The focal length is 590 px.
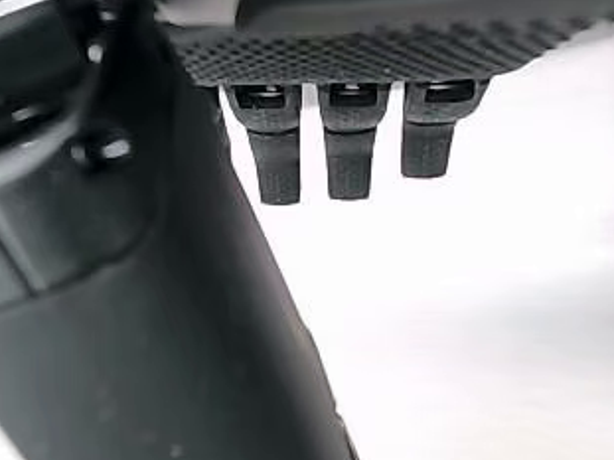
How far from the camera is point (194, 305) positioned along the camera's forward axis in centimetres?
6.3

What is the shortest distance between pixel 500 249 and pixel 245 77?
53.1cm

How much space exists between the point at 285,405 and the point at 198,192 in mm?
31

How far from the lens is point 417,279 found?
0.617m

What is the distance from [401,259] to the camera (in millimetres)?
626

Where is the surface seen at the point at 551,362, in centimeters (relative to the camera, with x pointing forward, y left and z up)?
(55.7, -22.6, -12.3)

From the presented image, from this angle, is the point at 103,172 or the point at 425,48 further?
the point at 425,48

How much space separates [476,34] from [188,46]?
3.4cm

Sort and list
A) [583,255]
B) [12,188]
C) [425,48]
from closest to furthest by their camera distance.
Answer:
[12,188] → [425,48] → [583,255]

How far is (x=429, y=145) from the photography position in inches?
6.24

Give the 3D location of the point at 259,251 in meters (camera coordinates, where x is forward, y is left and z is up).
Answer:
(0.073, 0.006, -0.003)

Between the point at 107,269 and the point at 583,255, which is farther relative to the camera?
the point at 583,255

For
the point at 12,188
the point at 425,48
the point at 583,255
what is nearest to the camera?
the point at 12,188

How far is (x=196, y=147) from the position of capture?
0.063 m

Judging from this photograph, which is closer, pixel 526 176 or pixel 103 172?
pixel 103 172

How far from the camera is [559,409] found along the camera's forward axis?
55.2 centimetres

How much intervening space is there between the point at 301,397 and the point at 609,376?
21.32 inches

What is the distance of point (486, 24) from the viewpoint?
66 mm

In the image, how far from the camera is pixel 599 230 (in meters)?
0.545

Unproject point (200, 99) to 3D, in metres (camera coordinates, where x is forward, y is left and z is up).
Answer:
(0.066, 0.012, 0.014)

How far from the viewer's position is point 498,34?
0.068m

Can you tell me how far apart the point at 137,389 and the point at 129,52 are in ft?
0.115

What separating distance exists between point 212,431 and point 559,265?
546 mm
